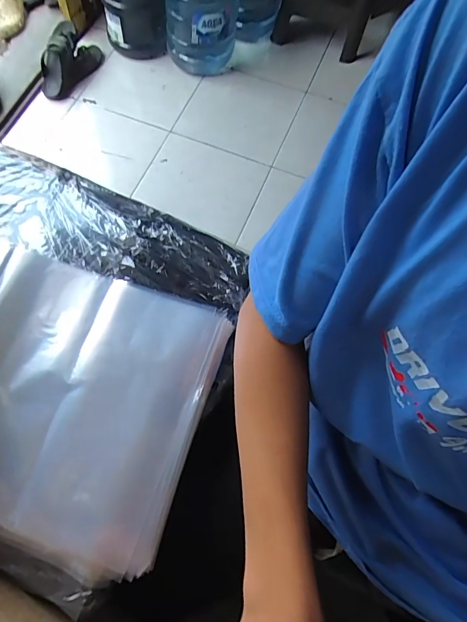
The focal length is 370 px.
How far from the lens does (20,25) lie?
151.2 cm

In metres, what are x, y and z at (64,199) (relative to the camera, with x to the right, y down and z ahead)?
(-0.259, -0.168, 0.526)

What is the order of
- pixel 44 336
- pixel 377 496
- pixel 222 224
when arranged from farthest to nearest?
pixel 222 224, pixel 44 336, pixel 377 496

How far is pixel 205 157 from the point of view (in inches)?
53.14

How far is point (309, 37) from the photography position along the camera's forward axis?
158.2 cm

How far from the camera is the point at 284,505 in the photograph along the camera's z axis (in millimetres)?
278

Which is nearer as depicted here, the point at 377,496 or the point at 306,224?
the point at 306,224

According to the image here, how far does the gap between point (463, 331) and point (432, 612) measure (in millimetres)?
357

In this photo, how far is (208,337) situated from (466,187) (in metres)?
0.317

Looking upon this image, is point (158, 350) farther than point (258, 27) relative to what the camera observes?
No

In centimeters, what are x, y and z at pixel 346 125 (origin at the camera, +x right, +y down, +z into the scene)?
(6.5, -11.2, 23.6)

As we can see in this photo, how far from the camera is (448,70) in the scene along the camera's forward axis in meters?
0.174

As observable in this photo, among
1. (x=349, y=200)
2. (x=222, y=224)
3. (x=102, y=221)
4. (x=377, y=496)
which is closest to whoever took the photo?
(x=349, y=200)

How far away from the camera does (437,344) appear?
0.214m

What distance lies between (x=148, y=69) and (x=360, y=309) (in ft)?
5.290

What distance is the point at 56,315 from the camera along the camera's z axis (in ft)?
1.436

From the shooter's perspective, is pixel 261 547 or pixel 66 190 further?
pixel 66 190

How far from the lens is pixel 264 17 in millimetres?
1469

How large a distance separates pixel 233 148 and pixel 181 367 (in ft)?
3.790

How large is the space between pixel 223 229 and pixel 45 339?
974mm

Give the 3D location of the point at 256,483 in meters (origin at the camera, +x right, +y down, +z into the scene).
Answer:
(0.014, 0.133, 0.285)

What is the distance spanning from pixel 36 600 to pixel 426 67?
549mm

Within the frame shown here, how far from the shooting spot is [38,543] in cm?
36.5
